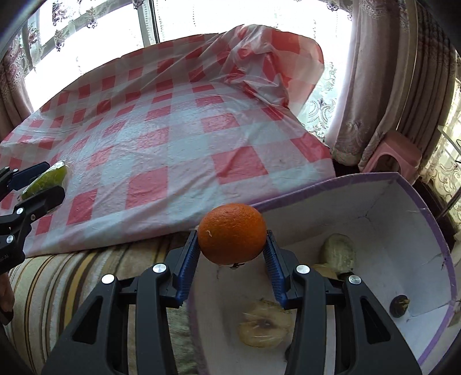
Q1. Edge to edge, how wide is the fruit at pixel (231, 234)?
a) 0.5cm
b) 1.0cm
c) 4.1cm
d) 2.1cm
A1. c)

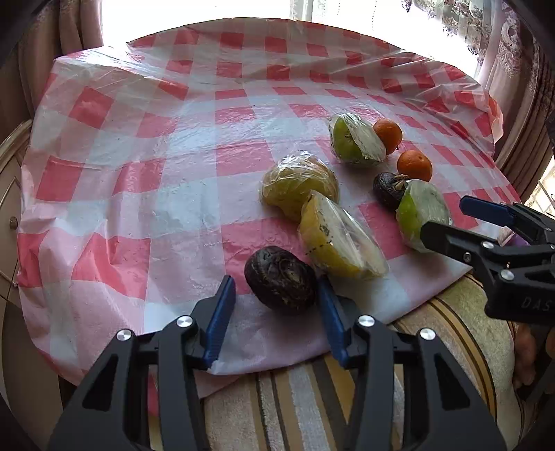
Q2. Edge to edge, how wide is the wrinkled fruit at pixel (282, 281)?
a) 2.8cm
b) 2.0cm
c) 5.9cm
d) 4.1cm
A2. d)

